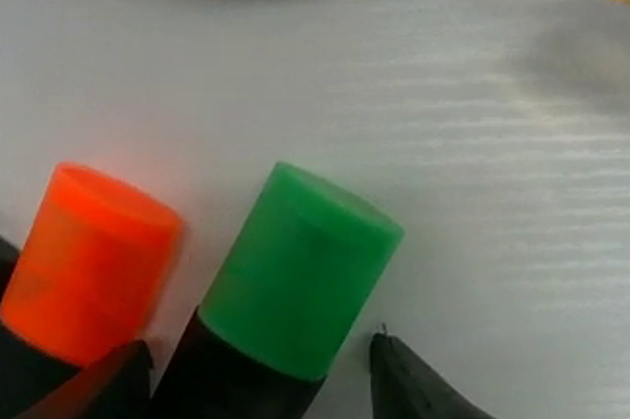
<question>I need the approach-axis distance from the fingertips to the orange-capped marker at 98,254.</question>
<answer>around 0.4 in</answer>
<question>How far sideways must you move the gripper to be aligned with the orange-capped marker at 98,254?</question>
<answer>1.1 in to the left</answer>
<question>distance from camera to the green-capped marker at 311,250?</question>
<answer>around 5.1 in</answer>
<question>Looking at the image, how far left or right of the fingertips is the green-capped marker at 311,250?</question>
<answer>0.4 in to the right</answer>
